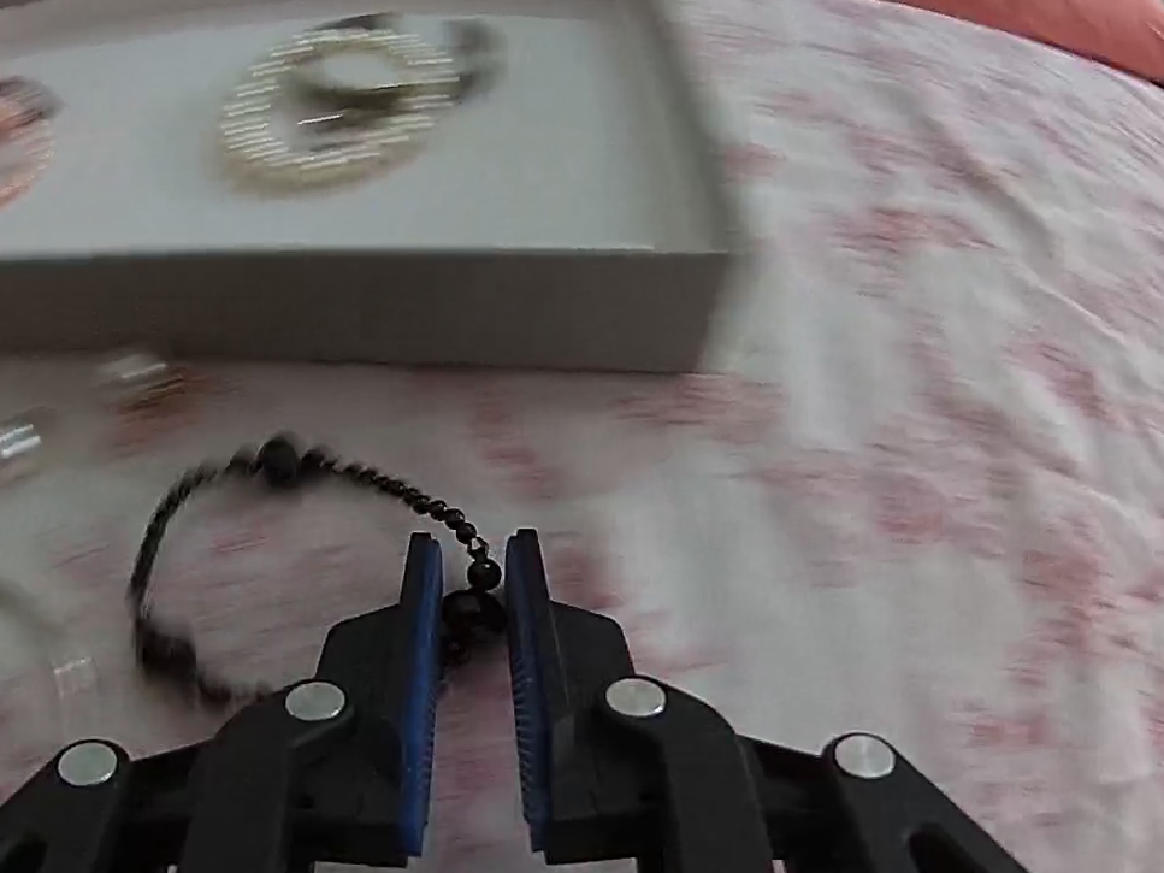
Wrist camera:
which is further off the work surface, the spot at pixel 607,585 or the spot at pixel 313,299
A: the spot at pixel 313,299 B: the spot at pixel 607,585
A: the spot at pixel 313,299
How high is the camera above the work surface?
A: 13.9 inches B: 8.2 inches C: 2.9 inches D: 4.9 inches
D: 4.9 inches
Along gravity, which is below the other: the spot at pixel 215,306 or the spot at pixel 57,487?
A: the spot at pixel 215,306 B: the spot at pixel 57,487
B: the spot at pixel 57,487
